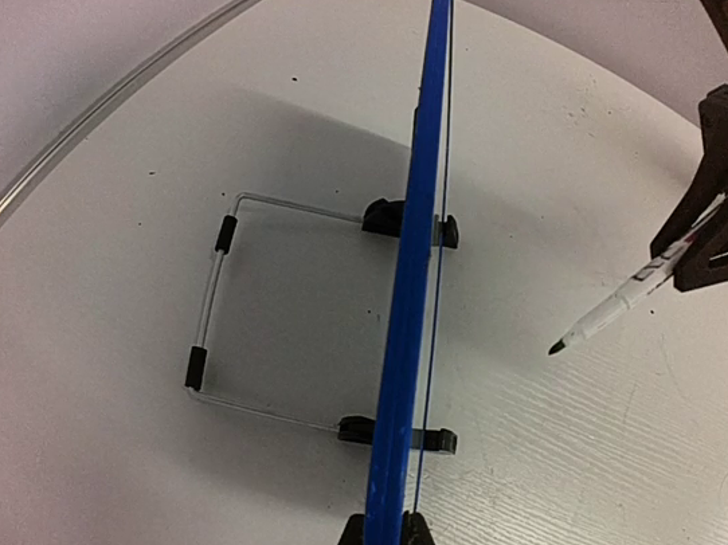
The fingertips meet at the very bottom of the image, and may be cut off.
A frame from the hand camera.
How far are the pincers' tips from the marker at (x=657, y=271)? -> 13.8 cm
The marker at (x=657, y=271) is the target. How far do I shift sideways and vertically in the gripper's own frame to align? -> right 10.5 cm, up 2.7 cm
